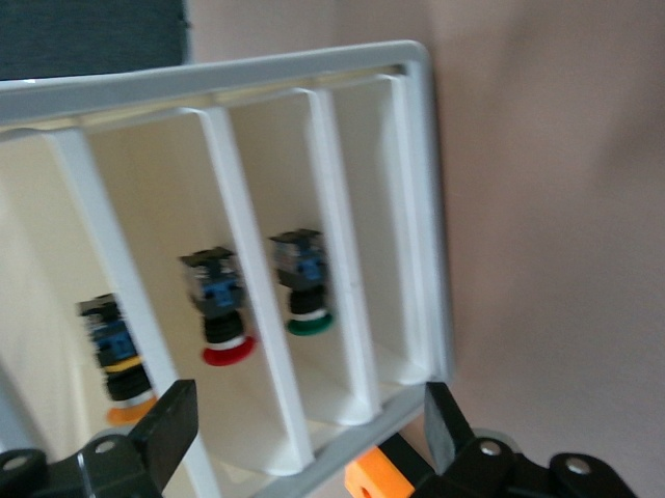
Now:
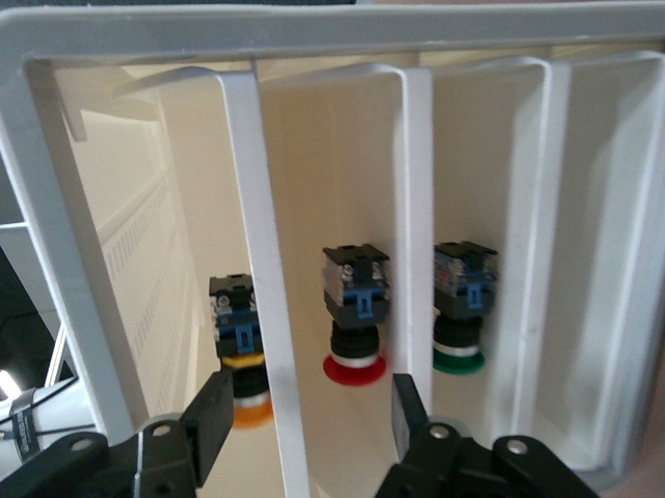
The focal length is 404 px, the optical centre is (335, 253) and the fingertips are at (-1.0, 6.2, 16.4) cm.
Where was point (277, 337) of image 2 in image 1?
[149, 338]
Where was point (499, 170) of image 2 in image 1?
[306, 170]
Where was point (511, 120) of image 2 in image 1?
[303, 132]
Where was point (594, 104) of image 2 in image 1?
[365, 110]
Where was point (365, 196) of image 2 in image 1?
[206, 208]
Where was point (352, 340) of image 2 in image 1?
[219, 327]
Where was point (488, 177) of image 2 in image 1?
[301, 176]
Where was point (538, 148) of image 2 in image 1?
[322, 151]
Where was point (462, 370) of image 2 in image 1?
[317, 330]
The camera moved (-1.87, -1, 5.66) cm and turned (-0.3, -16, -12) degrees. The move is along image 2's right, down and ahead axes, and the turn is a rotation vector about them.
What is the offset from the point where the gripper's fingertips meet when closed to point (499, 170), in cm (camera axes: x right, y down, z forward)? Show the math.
Match in image 1: (306, 170)
Lens distortion: small
Without the rotation = (306, 170) rotated by (0.3, 16, 12) degrees = (438, 173)
Shift in x = 438 − 499 = -61 px
Pixels from centre = 438 − 335 = 103 px
Depth = (focal length × move right − pixels from centre × move ahead) ÷ shift = (404 × (-1.87) − 103 × 5.66) ÷ (-61) = (-755.48 − 582.98) ÷ (-61) = -1338.46 ÷ (-61) = 21.9 cm
Right of the camera = (x − centre x) × depth ÷ focal length = (499 − 335) × 21.9 ÷ 404 = 8.9 cm
Down from the camera = (y − centre y) × depth ÷ focal length = (170 − 253) × 21.9 ÷ 404 = -4.5 cm
Offset = (right, down, depth) − fingertips = (8.9, -4.5, 21.9) − (-1.0, 6.2, 16.4) = (9.9, -10.7, 5.5) cm
If I closed now, would that point be between the fingertips? no
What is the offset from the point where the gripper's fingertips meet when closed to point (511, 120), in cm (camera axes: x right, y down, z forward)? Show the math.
Match in image 1: (303, 132)
Lens distortion: small
Without the rotation = (303, 132) rotated by (0.3, 16, 12) degrees = (443, 134)
Shift in x = 443 − 511 = -68 px
Pixels from centre = 443 − 335 = 108 px
Depth = (focal length × move right − pixels from centre × move ahead) ÷ shift = (404 × (-1.87) − 108 × 5.66) ÷ (-68) = (-755.48 − 611.28) ÷ (-68) = -1366.76 ÷ (-68) = 20.1 cm
Right of the camera = (x − centre x) × depth ÷ focal length = (511 − 335) × 20.1 ÷ 404 = 8.8 cm
Down from the camera = (y − centre y) × depth ÷ focal length = (120 − 253) × 20.1 ÷ 404 = -6.6 cm
Offset = (right, down, depth) − fingertips = (8.8, -6.6, 20.1) − (-1.0, 6.2, 16.4) = (9.8, -12.8, 3.7) cm
If I closed now, would that point be between the fingertips? no
